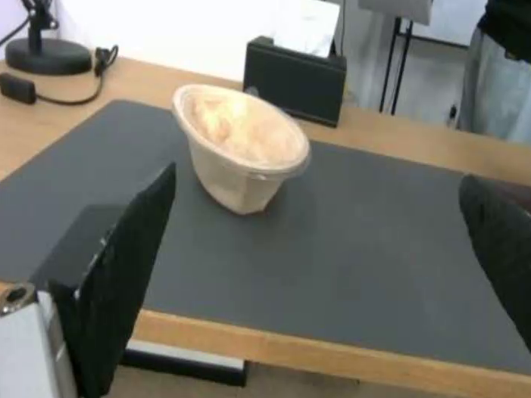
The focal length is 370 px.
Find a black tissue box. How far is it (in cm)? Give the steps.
Pixel: (302, 82)
Edges: (244, 67), (343, 93)
Size in pixels = sqrt((343 - 244)**2 + (93 - 67)**2) = 102 px
Actual size ~ 19.7 cm
Depth = focal length * actual size / size in pixels = 370 * 19.7 / 102 = 71.5 cm
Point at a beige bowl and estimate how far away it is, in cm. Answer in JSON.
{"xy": [247, 145], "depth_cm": 49.7}
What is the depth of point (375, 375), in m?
0.32
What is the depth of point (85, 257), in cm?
8.3
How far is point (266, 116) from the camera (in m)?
0.50
